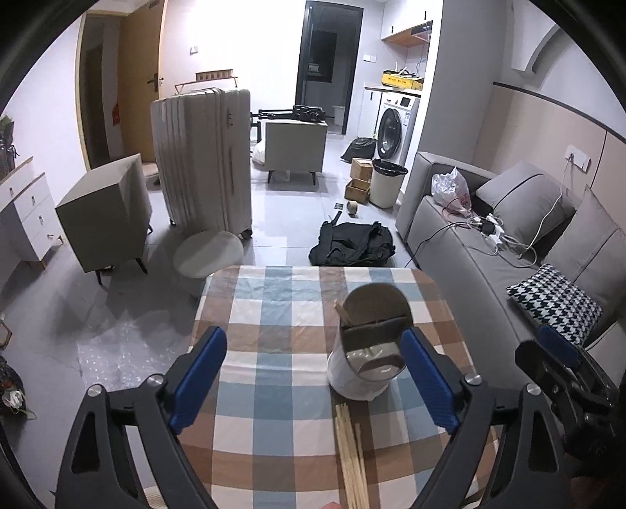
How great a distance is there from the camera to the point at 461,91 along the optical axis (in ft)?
3.503

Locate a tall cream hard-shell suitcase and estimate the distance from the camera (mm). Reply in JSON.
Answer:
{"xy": [204, 161], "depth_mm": 754}

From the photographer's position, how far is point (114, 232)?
72.6 cm

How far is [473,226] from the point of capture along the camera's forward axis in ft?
2.771

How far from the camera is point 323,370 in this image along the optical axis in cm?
39.7

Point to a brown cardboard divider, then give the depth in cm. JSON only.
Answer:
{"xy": [375, 331], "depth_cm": 31.5}

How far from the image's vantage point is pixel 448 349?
44.1cm

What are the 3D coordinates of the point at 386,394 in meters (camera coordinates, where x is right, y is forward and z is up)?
(0.130, 0.368, -0.223)

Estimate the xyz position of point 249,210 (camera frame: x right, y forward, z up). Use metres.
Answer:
(-0.293, 1.073, 0.263)

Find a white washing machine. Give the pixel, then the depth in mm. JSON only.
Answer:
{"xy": [395, 129], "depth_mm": 1610}

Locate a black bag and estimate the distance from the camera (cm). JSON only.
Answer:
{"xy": [352, 243], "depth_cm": 111.2}

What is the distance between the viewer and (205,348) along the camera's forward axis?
0.091 m

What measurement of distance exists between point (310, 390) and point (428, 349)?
1.084ft

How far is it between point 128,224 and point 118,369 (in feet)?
1.818

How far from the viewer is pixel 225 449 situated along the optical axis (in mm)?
272

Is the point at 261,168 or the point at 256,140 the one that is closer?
the point at 261,168

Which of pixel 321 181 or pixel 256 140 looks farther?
pixel 256 140

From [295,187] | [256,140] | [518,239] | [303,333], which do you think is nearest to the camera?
[303,333]

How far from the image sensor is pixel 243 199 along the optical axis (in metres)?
1.007

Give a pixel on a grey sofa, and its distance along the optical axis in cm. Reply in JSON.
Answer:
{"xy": [489, 266], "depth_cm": 67.2}

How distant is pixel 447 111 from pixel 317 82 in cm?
300.4

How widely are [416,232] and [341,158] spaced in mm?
1510
